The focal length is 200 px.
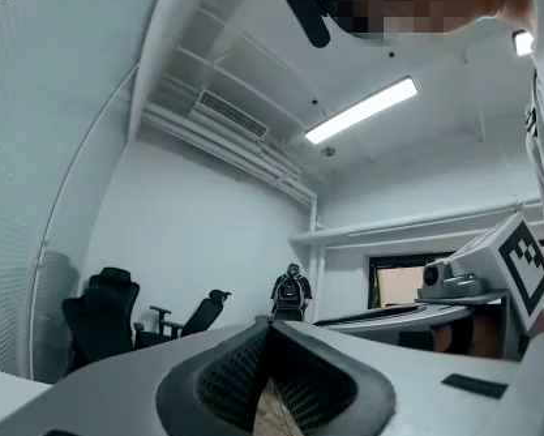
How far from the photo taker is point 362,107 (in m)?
1.663

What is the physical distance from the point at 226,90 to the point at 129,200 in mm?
1820

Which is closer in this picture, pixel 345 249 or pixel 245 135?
pixel 245 135

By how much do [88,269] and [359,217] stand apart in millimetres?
3553

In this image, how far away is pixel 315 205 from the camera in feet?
10.908

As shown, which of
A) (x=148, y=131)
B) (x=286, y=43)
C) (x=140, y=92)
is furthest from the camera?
(x=148, y=131)

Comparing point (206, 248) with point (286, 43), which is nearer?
point (286, 43)

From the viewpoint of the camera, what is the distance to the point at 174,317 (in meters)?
1.986

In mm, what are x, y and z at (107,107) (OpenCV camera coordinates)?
(-963, -664, 863)

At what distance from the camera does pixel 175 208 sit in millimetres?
2284

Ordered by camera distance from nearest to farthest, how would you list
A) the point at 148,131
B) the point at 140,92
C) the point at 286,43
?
the point at 140,92 → the point at 286,43 → the point at 148,131

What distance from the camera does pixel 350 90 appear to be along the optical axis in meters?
2.060

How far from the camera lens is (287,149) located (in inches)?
117.16

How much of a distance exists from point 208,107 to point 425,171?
2.924 meters

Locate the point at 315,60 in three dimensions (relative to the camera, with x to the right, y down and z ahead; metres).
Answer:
(0.479, -1.732, 1.814)

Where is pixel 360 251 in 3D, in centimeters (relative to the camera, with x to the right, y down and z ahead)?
(139.2, 51.5, 290.0)

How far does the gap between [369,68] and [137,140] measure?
2.853 metres

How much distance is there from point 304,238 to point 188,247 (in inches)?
69.81

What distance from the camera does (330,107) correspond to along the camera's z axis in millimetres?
2348

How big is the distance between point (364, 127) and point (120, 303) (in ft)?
11.012

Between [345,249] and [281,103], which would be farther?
[345,249]

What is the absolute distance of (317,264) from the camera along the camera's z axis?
10.578 feet

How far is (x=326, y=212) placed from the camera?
11.118 feet
